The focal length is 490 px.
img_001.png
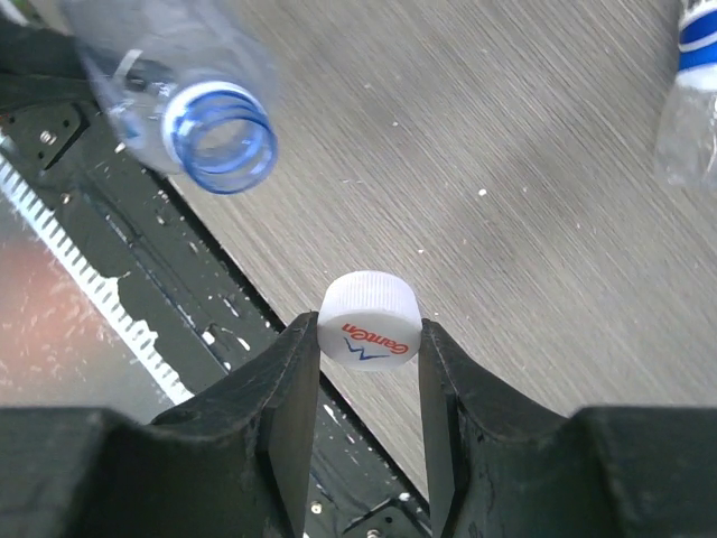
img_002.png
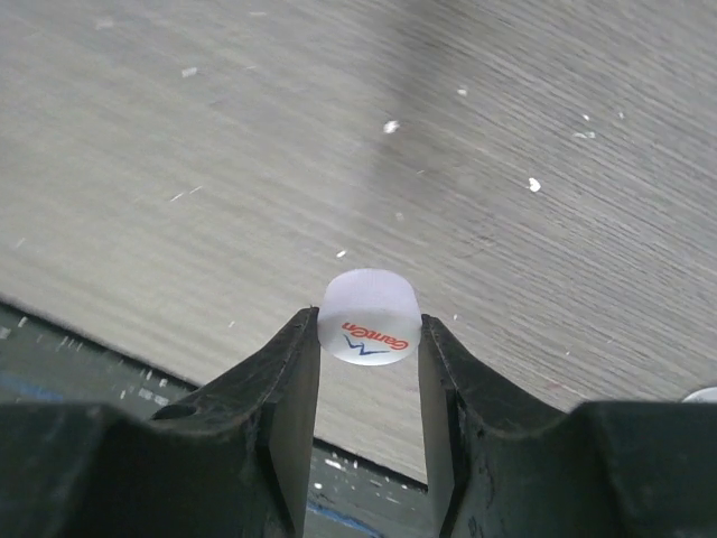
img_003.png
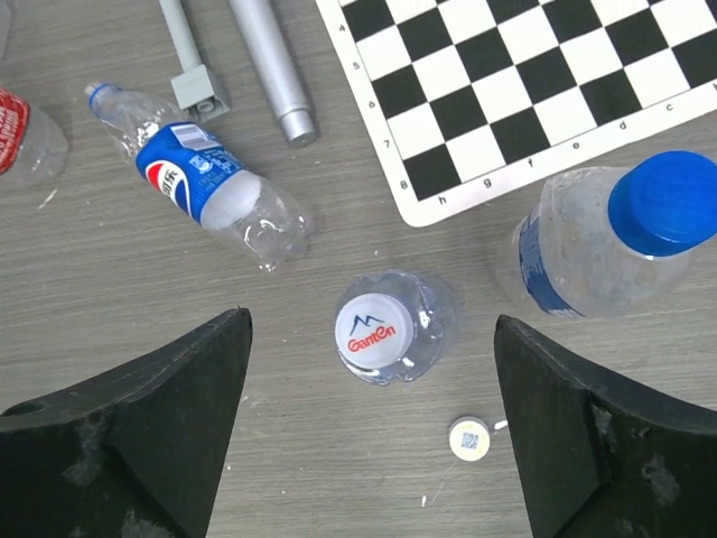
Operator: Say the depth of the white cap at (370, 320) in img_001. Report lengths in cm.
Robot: 13 centimetres from the camera.
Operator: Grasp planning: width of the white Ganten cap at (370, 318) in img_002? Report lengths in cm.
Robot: roughly 3 centimetres
